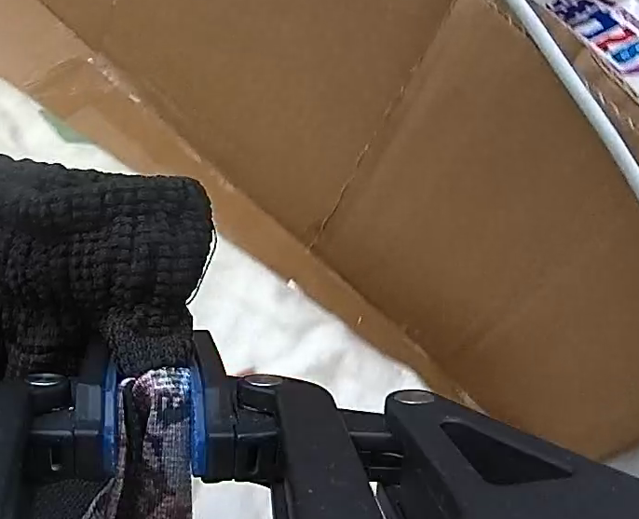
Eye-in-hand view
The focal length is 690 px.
[INFO] the spot at 506,170 depth from viewpoint: 13.5 inches
[INFO] real distance the spot at 340,307 to the spot at 173,60: 7.9 inches
[INFO] lens-to-spot at 173,60 distance: 17.7 inches
